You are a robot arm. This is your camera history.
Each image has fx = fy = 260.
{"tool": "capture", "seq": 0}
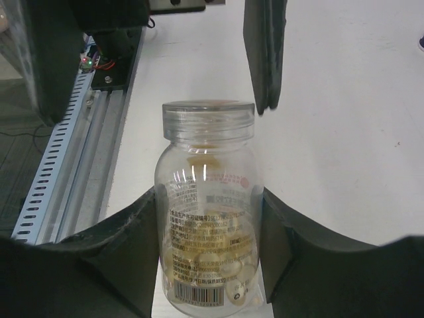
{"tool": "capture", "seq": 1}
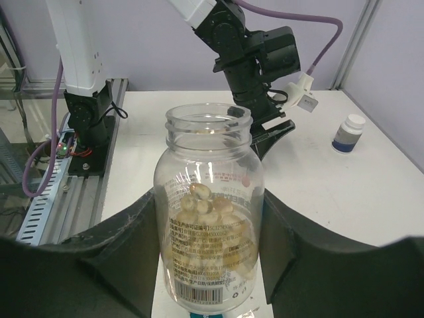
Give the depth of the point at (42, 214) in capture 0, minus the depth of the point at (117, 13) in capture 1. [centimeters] -32.6 centimetres
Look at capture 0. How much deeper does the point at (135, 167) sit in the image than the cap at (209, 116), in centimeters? Approximately 28.1 centimetres
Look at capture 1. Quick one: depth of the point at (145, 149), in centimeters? Approximately 58.1 centimetres
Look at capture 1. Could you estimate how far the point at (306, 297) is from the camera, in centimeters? Approximately 7.0 centimetres
